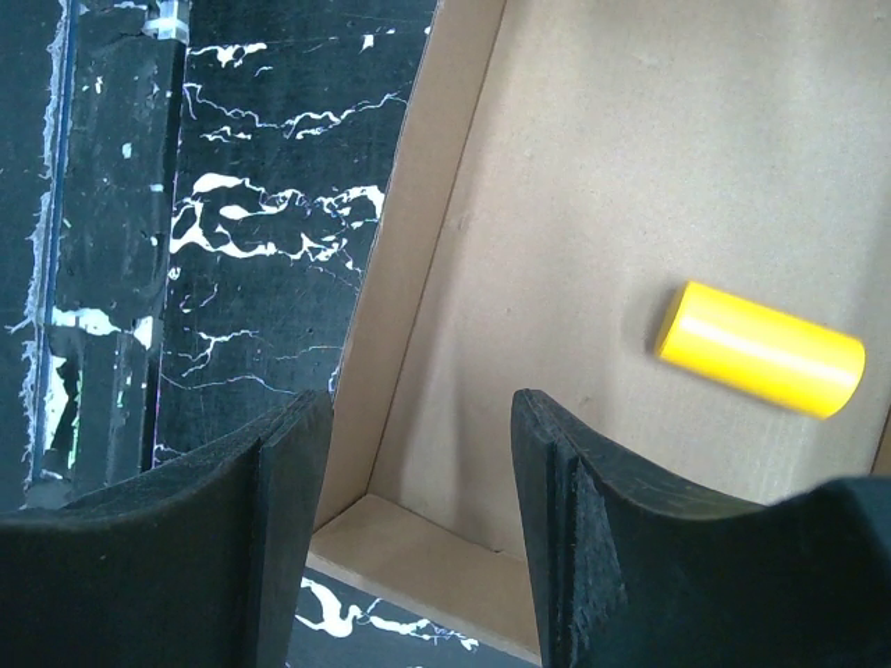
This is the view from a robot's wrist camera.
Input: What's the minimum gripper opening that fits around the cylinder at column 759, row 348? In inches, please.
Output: 1.2in
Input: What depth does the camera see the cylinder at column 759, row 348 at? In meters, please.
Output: 0.183m
